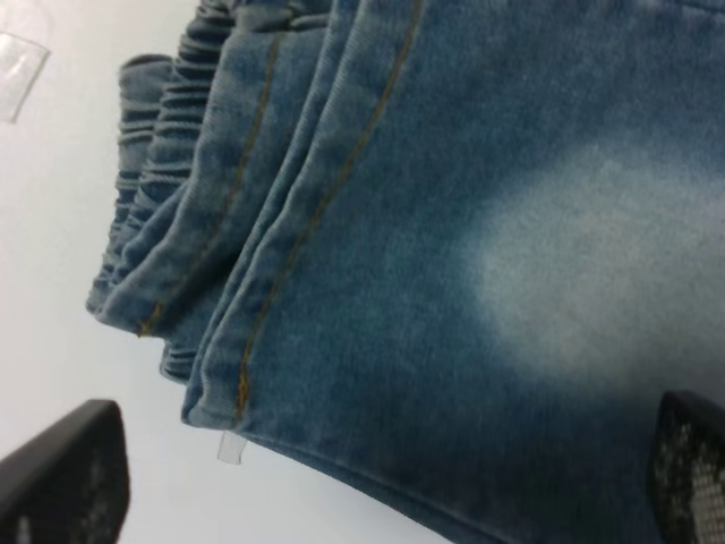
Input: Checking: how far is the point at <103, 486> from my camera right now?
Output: Somewhere near 4.4 in.
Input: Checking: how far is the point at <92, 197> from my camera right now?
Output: Somewhere near 9.7 in.
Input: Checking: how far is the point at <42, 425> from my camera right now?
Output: Somewhere near 10.2 in.
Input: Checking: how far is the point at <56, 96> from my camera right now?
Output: Somewhere near 9.4 in.
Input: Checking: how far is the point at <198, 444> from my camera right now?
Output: Somewhere near 10.7 in.
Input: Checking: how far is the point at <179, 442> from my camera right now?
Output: Somewhere near 10.7 in.
